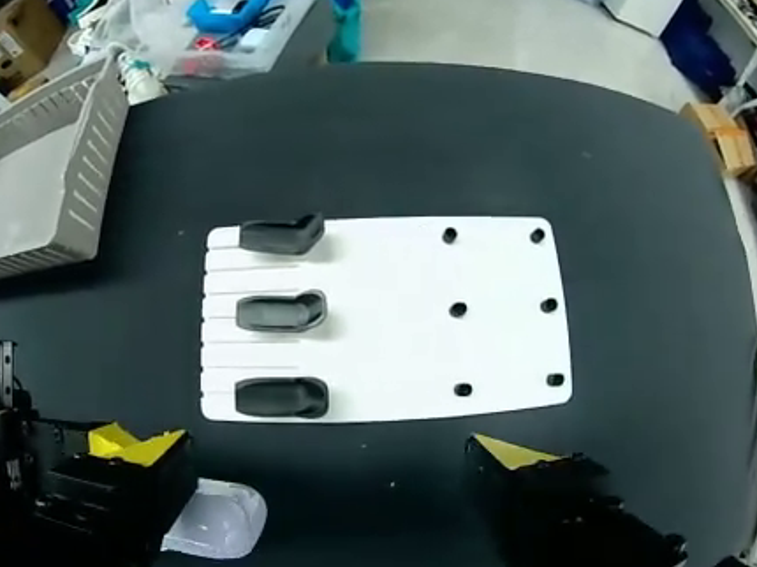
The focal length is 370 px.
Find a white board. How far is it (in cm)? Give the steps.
Position in the image: (389, 353)
Opposite edges: (379, 218), (388, 419)
Apparent size = sqrt((388 - 379)**2 + (419 - 218)**2) = 201 px
True size ~ 15.8 cm
Distance = focal length * true size / apparent size = 370 * 15.8 / 201 = 29.1 cm
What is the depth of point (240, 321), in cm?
26.2
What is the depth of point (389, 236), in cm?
29.2
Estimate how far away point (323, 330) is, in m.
0.281
